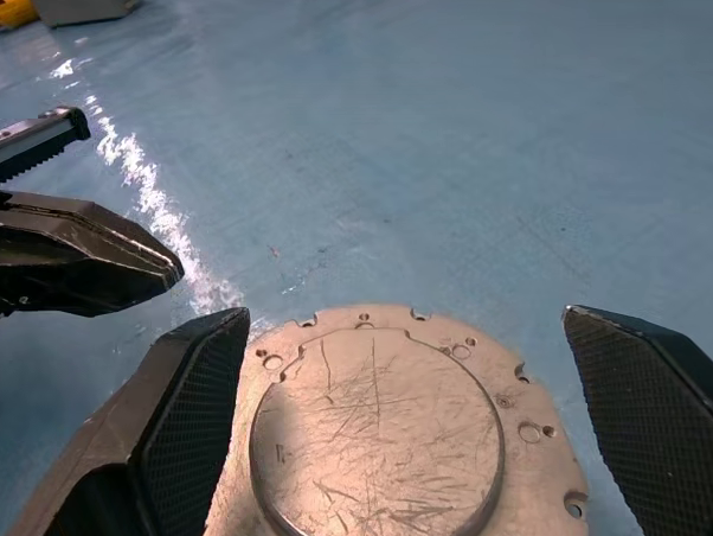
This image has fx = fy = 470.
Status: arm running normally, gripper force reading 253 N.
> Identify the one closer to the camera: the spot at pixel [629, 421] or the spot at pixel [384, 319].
the spot at pixel [629, 421]
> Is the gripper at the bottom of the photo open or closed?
The gripper is open, with its two fingers spread apart.
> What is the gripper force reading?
The gripper force reading is 253 N.
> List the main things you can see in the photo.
Gripper fingers, a round metal part, a blue floor
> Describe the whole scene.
A scratched, round metal part with small holes around its rim sits at the bottom of the view, between two dark gripper fingers with textured pads. Behind it is a shiny blue surface with a bright streak of reflected light. More dark mechanical parts stick in from the left, and part of a yellow object shows in the top left corner.
